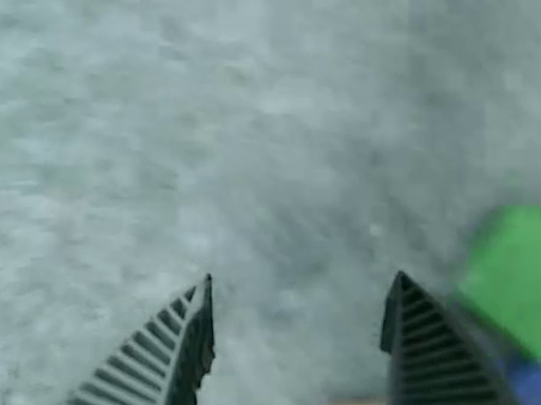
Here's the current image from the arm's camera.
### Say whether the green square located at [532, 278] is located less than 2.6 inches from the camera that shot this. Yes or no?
no

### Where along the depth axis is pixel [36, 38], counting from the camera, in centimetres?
17 centimetres

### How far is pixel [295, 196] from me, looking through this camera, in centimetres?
17 centimetres

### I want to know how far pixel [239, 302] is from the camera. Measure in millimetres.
165 millimetres

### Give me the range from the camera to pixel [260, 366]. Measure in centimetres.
16 centimetres

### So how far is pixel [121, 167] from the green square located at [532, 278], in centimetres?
13 centimetres

